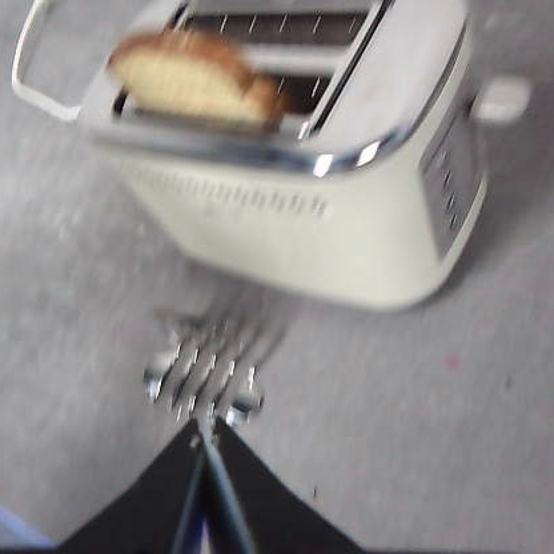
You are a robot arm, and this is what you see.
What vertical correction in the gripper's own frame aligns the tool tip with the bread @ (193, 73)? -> Move 3 inches up.
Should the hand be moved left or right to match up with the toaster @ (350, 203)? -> Right, judging by the image.
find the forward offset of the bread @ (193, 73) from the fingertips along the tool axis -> 11 inches more.
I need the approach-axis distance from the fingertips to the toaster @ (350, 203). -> Approximately 9 inches.
